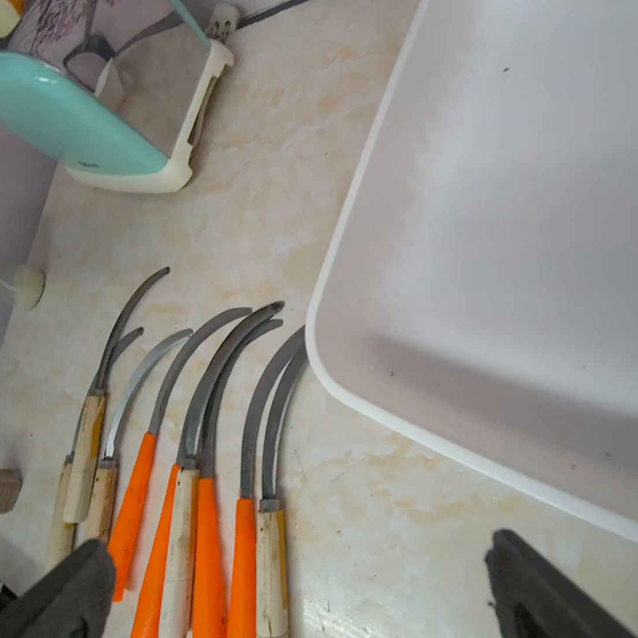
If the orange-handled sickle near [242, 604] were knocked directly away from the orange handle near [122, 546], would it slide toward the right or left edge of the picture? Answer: right
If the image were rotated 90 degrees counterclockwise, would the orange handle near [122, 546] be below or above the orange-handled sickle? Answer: below
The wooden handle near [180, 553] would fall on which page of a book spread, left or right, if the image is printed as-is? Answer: left
